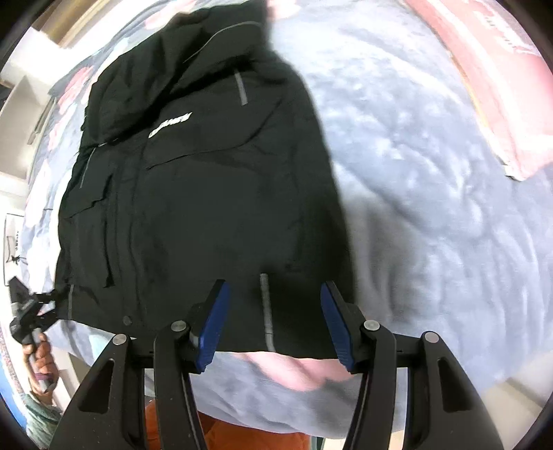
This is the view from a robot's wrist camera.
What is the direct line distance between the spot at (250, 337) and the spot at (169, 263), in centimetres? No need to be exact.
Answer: ~12 centimetres.
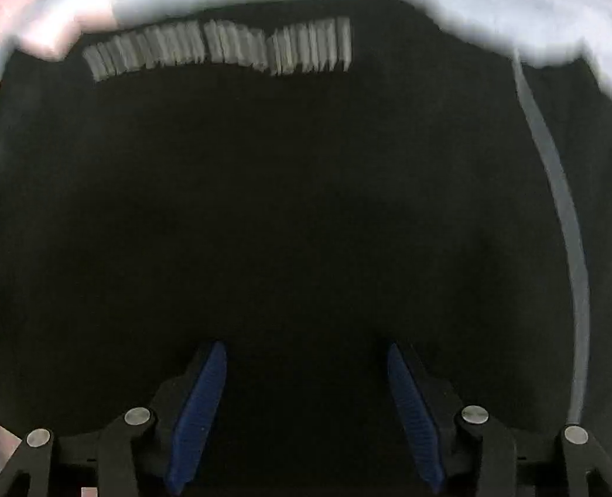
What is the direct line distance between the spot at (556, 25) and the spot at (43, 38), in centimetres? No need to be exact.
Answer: ~60 centimetres.
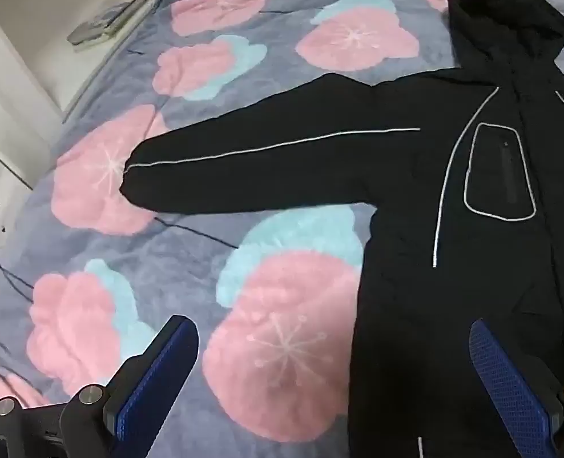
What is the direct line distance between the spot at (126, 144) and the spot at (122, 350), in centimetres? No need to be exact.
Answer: ~37 centimetres.
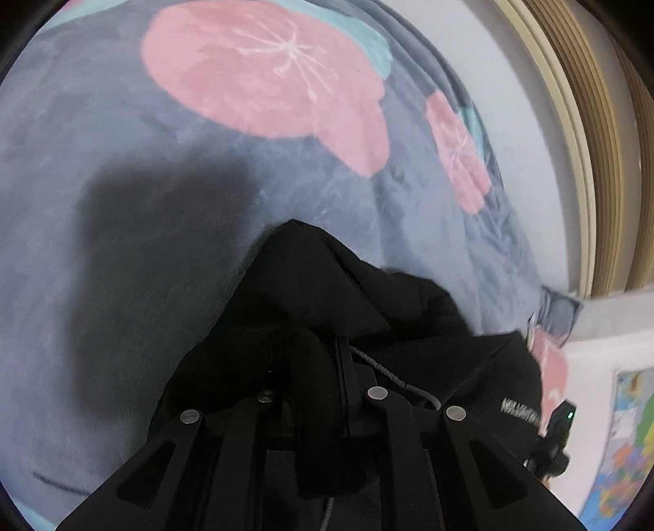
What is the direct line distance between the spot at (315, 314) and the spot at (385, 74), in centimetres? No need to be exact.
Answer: ~29 centimetres.
